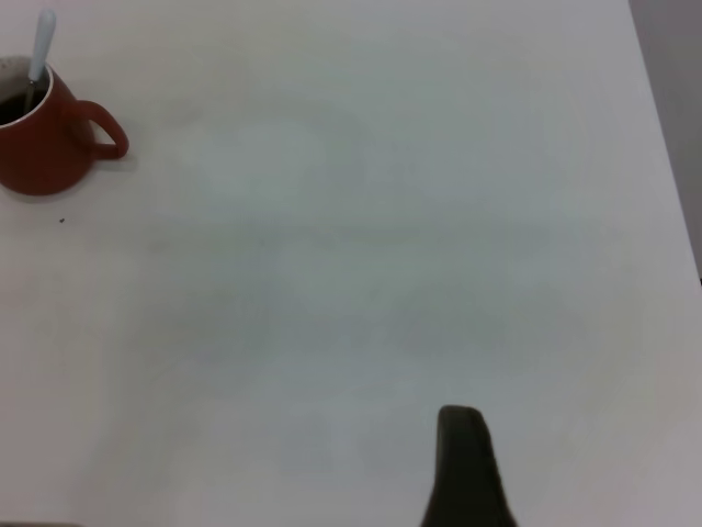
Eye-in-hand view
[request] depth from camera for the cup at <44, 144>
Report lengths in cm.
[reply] 53.4
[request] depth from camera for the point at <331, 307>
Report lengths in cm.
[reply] 52.8
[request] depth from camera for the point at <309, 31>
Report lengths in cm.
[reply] 68.3
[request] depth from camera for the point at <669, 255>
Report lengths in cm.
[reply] 54.7
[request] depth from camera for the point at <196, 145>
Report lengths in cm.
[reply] 61.1
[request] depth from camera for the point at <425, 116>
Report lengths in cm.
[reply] 62.4
